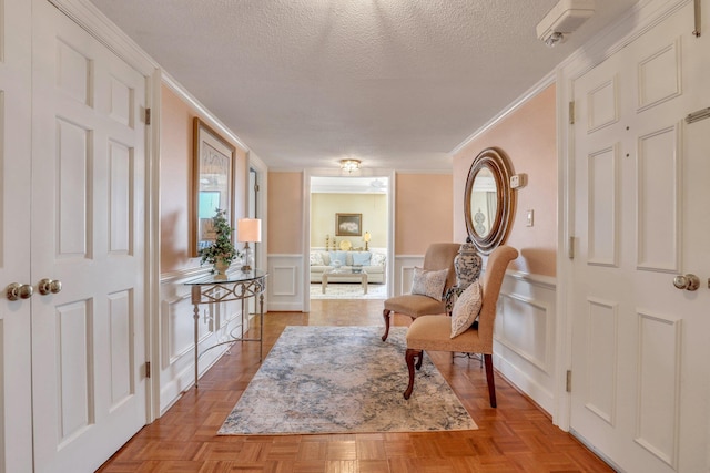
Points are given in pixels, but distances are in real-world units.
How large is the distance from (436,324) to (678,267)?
4.61 feet

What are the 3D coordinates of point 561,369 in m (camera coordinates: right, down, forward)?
(1.24, 0.80, 1.96)

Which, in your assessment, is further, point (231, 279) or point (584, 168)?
point (231, 279)

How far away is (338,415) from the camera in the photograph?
2.04 m

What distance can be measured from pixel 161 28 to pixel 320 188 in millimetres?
6719

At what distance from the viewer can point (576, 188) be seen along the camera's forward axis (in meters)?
1.88

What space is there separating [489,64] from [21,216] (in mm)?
2366

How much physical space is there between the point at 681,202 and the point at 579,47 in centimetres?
104

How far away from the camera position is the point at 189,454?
5.53 feet

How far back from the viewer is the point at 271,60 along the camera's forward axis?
1913 mm

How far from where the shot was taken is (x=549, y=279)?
2.10m

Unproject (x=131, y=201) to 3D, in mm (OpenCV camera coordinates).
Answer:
(-1252, -199, 1822)

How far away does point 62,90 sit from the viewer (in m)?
1.37

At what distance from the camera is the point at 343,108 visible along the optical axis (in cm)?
263

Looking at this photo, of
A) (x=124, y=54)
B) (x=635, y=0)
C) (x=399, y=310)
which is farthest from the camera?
(x=399, y=310)

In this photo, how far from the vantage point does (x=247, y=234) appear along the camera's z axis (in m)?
3.09

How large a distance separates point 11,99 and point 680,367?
269 centimetres

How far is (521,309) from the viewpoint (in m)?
2.49

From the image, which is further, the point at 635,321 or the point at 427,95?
the point at 427,95

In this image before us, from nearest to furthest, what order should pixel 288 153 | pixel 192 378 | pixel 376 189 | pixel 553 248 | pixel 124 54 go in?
pixel 124 54 < pixel 553 248 < pixel 192 378 < pixel 288 153 < pixel 376 189

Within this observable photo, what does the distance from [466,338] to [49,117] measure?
249 cm

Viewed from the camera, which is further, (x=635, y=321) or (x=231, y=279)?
(x=231, y=279)

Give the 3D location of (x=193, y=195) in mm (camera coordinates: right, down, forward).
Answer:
(-1272, -323, 2564)
